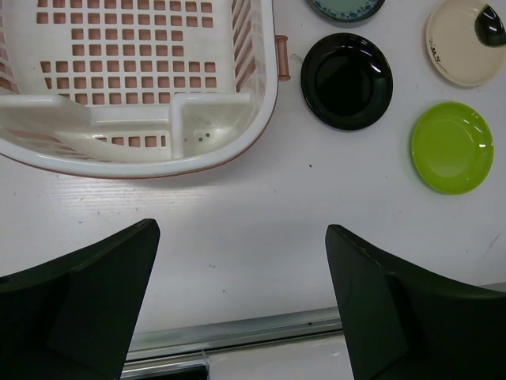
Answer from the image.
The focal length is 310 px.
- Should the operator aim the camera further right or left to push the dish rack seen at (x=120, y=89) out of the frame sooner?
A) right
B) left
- A) right
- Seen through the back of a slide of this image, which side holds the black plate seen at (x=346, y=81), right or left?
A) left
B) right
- A) left
